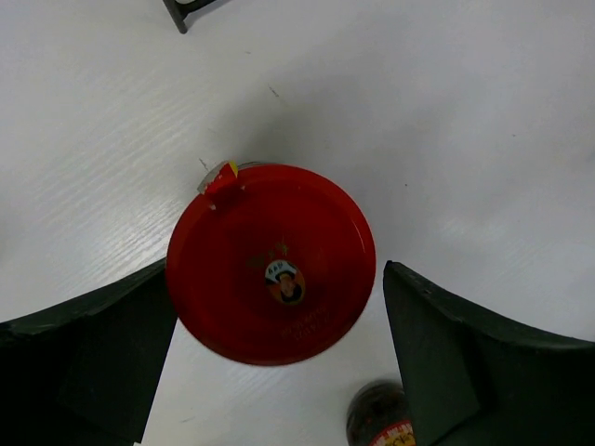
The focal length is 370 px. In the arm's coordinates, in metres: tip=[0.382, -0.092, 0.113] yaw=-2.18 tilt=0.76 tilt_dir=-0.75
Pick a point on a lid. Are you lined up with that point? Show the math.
Lid: at (271, 267)
Spot straight below the gripper: (282, 267)
Gap right in the image ≈ -0.006 m
Gap up in the image ≈ 0.007 m
Image right, in the arm's axes = (cos(yaw), sin(yaw)) = (cos(-2.18), sin(-2.18)) = (-0.572, -0.820)
Image up, in the arm's axes = (-sin(yaw), cos(yaw)) = (0.820, -0.572)
Move = gap right × image right + gap up × image up = -0.006 × (-0.572, -0.820) + 0.007 × (0.820, -0.572) = (0.009, 0.001) m
Target = tip + move = (0.382, -0.092) + (0.009, 0.001) = (0.391, -0.091) m
Length of the move = √(0.009² + 0.001²) = 0.009 m
Lined up (within 0.02 m)? 0.009 < 0.02, so yes
